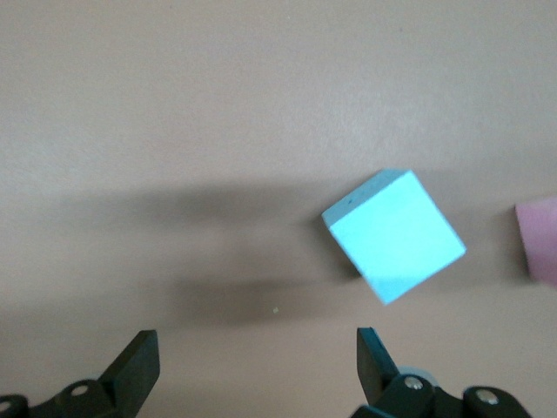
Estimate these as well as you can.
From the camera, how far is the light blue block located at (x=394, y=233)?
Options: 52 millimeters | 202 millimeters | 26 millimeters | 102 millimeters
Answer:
202 millimeters
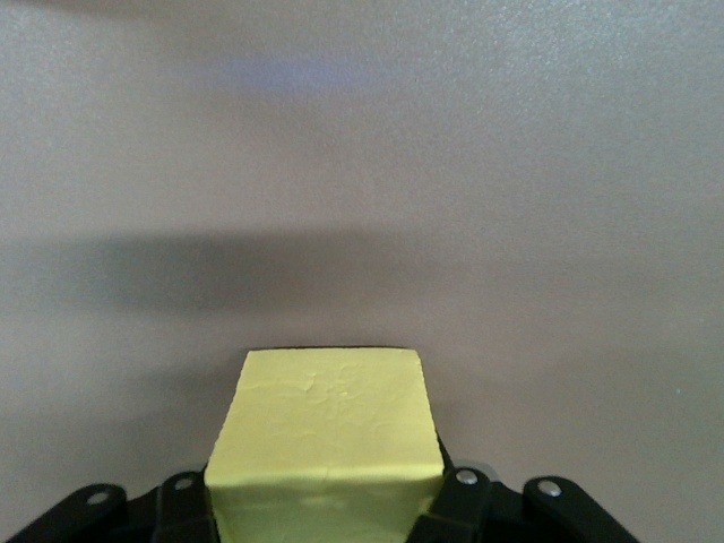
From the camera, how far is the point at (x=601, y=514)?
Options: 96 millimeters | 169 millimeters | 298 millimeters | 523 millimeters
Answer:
96 millimeters
